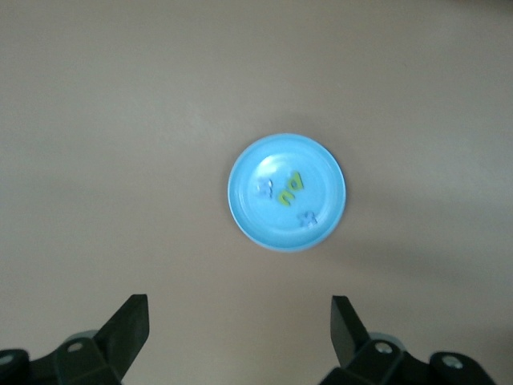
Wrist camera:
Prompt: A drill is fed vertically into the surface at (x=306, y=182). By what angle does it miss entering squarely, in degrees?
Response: 1 degree.

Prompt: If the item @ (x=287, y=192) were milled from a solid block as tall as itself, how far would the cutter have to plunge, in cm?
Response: 1.7cm.

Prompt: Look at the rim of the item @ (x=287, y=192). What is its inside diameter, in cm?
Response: 18.9cm.

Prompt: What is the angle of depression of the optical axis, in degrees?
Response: 81 degrees.

